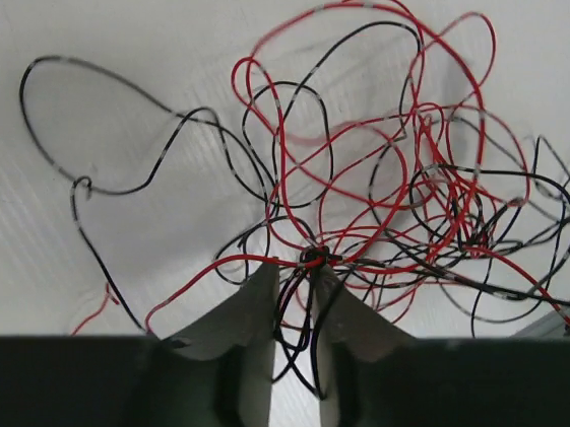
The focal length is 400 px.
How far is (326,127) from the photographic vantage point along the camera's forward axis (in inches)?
8.11

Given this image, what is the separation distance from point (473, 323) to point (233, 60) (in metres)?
0.225

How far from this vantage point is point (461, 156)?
0.762 feet

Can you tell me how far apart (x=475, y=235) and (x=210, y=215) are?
16.0 cm

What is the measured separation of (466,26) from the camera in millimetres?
217

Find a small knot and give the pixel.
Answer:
(317,255)

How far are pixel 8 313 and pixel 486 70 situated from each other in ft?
0.914

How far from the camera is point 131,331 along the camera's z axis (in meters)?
0.198

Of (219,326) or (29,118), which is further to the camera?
(29,118)

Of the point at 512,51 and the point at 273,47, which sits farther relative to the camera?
the point at 512,51

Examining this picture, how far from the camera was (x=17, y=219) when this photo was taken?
17.4 cm

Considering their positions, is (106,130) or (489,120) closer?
(106,130)

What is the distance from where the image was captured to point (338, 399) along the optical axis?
52 millimetres

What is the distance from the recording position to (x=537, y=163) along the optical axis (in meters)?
0.250

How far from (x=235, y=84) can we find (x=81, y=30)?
67 millimetres

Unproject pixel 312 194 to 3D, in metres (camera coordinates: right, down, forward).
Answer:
(0.013, -0.010, 0.211)

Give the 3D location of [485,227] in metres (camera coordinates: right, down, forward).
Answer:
(0.124, 0.009, 0.242)

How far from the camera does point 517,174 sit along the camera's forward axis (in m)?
0.247
